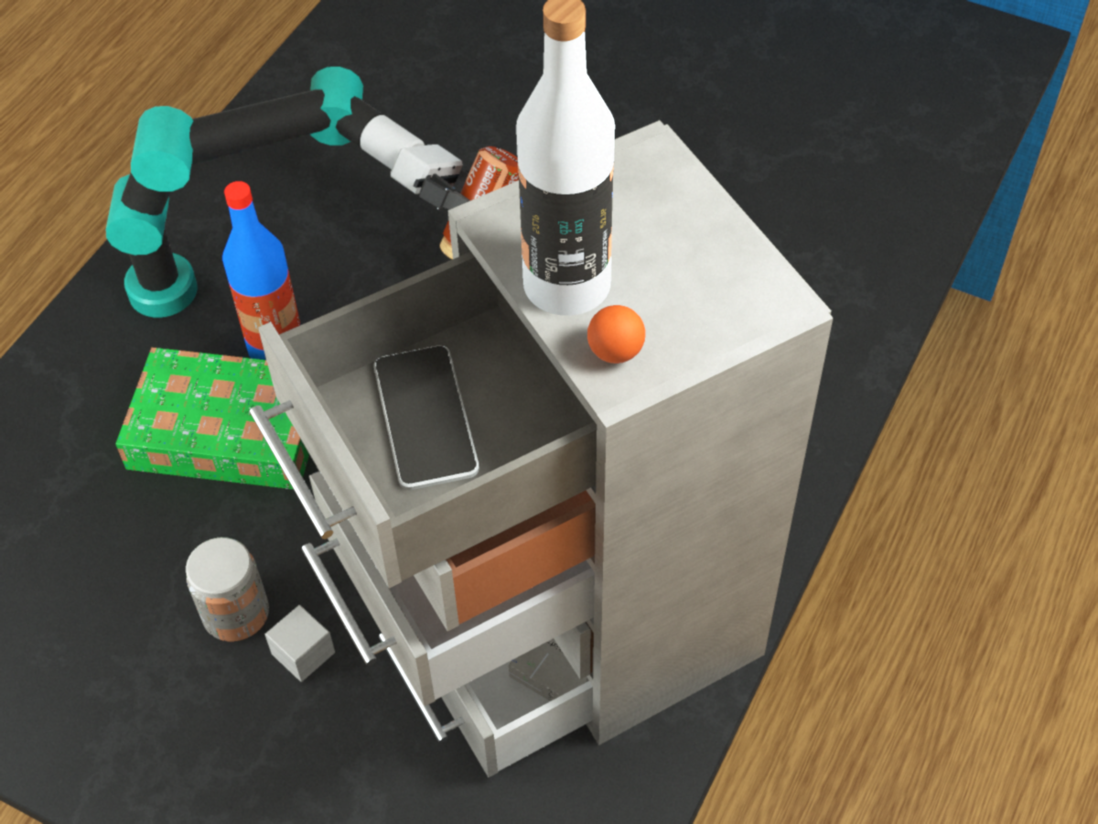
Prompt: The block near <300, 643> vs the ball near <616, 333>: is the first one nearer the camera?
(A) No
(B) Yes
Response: (A) No

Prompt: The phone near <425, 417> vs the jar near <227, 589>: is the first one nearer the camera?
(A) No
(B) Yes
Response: (B) Yes

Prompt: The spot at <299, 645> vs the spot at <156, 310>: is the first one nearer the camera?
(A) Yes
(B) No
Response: (A) Yes

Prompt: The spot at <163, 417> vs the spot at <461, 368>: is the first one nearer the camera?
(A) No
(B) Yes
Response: (A) No

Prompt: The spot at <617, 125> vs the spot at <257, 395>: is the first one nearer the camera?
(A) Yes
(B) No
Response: (B) No

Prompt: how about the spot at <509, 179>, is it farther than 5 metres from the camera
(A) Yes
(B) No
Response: (B) No

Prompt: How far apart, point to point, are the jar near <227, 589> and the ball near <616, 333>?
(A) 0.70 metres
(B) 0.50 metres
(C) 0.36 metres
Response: (A) 0.70 metres

